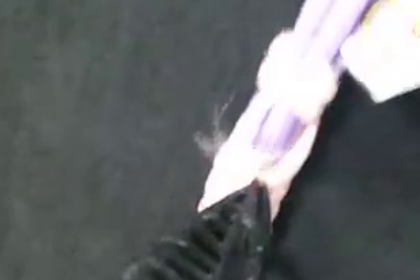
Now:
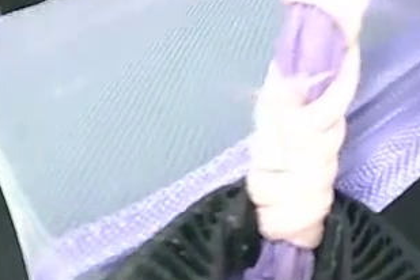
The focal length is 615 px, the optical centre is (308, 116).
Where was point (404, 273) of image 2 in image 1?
on the gripper
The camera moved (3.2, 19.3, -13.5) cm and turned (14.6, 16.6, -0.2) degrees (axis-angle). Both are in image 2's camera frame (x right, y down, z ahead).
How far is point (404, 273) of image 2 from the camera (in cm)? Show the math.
Match in image 1: it moves with the camera, so can't triangulate
Depth by eye ≈ 10.5 cm
